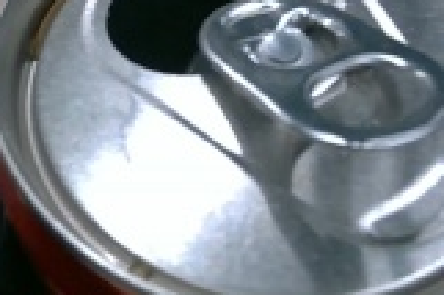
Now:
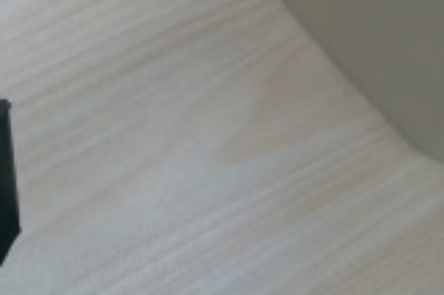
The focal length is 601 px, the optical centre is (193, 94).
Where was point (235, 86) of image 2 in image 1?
out of view
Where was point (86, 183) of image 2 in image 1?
out of view
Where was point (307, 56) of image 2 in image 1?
out of view
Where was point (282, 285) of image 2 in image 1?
out of view
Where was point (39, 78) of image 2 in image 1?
out of view
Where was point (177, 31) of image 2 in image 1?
out of view
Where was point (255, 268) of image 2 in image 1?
out of view
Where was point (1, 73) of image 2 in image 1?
out of view
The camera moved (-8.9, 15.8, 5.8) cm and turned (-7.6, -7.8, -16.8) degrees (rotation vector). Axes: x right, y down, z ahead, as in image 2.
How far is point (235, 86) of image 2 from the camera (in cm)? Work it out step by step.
In image 1: out of view, so can't triangulate
Depth ≈ 23.1 cm
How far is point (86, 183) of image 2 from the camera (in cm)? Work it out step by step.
In image 1: out of view, so can't triangulate
Depth ≈ 20.8 cm
